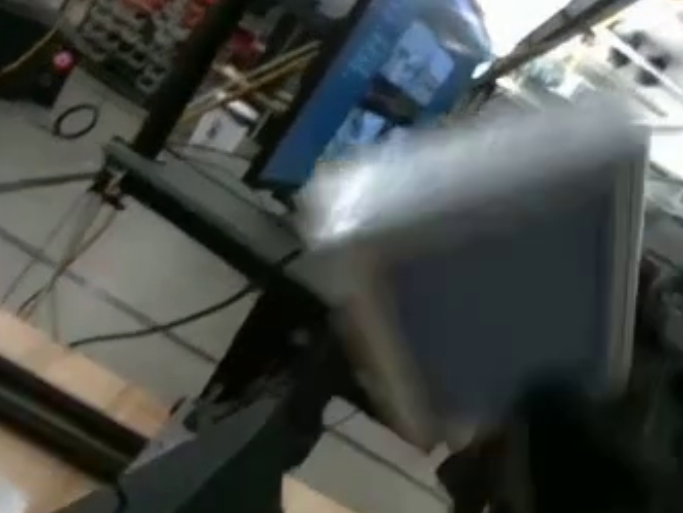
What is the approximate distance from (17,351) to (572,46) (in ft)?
12.974

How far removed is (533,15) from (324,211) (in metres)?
3.963

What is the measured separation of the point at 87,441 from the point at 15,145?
374.8 centimetres

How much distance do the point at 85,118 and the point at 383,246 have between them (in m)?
5.101

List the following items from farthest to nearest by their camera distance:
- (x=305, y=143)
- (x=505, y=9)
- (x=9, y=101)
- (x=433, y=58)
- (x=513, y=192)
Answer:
(x=9, y=101), (x=505, y=9), (x=433, y=58), (x=305, y=143), (x=513, y=192)

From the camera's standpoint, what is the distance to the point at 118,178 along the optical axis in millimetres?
1192

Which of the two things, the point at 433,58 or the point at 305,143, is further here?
the point at 433,58

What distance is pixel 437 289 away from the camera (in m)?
0.143

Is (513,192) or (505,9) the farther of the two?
(505,9)

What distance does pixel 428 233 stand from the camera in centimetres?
13.4

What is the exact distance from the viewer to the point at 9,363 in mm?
707

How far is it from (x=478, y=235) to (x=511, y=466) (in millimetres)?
84

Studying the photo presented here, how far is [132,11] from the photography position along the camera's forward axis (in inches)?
179.27

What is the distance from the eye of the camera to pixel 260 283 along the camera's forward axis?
109.0cm

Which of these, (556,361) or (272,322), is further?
(272,322)

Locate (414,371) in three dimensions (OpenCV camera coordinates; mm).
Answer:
(17, 27, 154)

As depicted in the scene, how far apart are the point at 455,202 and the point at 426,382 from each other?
0.160 feet

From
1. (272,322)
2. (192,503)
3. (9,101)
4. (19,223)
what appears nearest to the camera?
(192,503)

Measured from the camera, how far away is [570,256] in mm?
143

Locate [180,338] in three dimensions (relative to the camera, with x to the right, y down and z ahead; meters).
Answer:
(-0.688, 0.359, 2.959)

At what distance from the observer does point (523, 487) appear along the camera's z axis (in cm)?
18.9

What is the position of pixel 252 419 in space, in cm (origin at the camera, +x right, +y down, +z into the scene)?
(-1.3, 2.4, 9.8)

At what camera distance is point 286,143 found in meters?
0.904
